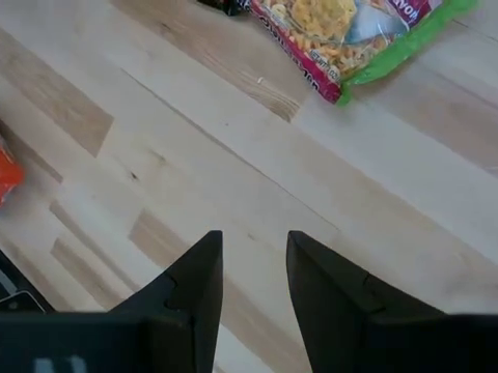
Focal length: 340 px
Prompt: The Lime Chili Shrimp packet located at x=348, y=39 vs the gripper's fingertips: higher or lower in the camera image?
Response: higher

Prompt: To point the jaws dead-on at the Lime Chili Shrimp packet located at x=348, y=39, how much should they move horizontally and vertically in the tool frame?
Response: right by 2.5 inches / up by 2.7 inches

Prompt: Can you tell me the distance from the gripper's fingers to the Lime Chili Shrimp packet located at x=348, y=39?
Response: 6.1 inches

